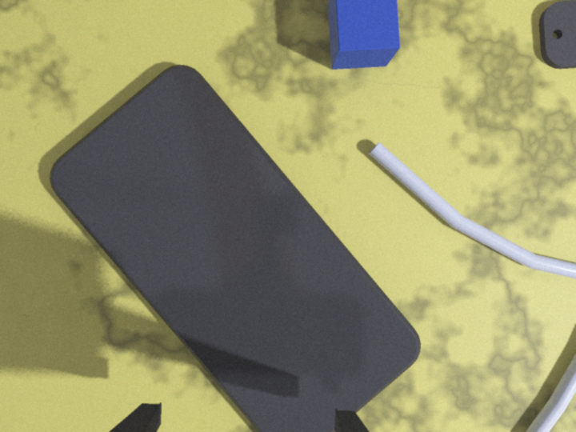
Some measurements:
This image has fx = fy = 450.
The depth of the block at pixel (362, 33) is 16 cm.
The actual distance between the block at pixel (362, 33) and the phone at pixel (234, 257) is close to 10 cm.
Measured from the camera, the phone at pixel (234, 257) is 18 cm away.
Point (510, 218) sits 19 cm from the camera.
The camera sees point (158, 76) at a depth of 17 cm.
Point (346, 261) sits 18 cm from the camera.
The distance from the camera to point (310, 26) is 18 cm.
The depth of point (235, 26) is 18 cm.
